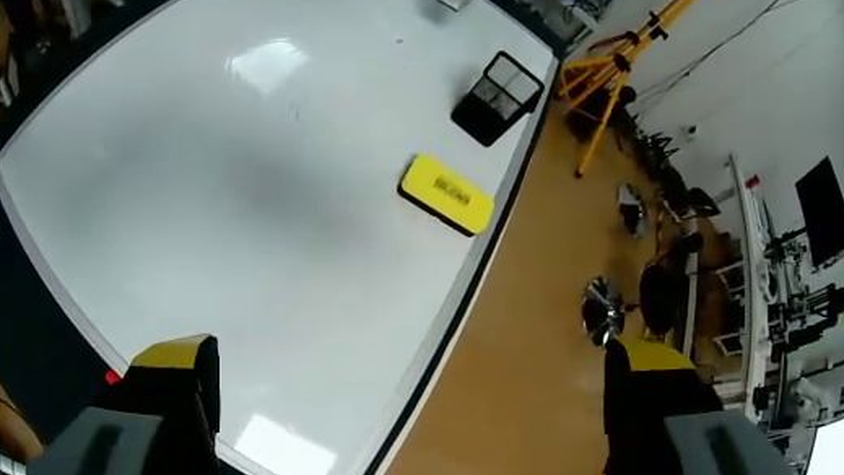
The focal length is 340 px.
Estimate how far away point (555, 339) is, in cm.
131.4
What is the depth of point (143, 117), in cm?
30.2
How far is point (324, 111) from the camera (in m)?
0.40
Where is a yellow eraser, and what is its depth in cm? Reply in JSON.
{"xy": [430, 186], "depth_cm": 38.0}
